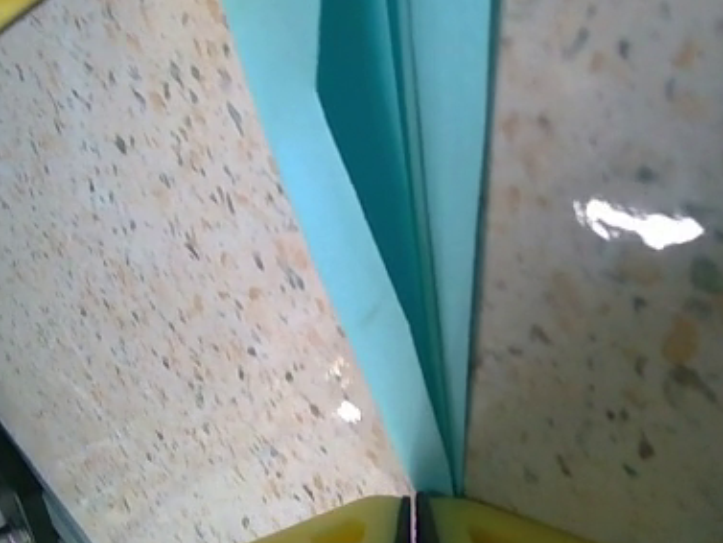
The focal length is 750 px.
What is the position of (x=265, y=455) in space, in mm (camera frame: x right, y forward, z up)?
(-17, 133, -32)

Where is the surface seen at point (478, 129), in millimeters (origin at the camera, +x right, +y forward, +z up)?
(10, 66, 13)

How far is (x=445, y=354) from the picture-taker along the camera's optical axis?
3.18 inches

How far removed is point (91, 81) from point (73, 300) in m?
0.077

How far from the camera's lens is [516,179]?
0.065 meters

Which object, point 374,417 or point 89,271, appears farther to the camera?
point 89,271

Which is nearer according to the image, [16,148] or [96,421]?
[16,148]

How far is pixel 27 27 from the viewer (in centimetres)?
14.8

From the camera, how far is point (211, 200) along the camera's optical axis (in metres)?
0.113

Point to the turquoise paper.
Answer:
(403,169)

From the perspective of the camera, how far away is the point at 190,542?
0.192 metres

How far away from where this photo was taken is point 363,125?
0.252ft

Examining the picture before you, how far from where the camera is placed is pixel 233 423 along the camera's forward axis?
0.139m

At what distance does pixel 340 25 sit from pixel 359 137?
0.037 feet

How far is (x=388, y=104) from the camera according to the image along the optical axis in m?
0.073

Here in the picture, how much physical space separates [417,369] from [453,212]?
0.068ft

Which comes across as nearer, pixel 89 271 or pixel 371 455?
pixel 371 455

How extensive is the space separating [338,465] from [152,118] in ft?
0.199
